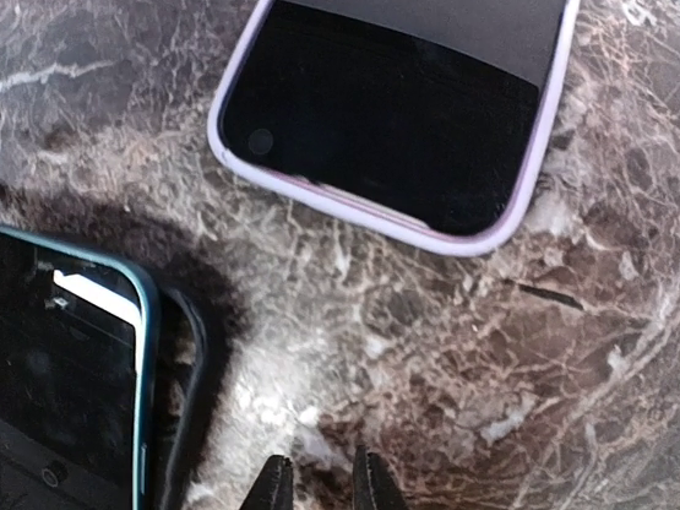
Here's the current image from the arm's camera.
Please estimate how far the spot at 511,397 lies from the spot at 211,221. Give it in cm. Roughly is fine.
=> 9 cm
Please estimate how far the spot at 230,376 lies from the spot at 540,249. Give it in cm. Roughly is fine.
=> 8 cm
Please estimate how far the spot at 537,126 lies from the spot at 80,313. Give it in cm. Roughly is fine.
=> 11 cm
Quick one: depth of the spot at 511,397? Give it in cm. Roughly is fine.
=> 9 cm
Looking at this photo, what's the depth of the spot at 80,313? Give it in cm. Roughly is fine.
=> 9 cm
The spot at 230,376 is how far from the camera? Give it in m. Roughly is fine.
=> 0.10 m
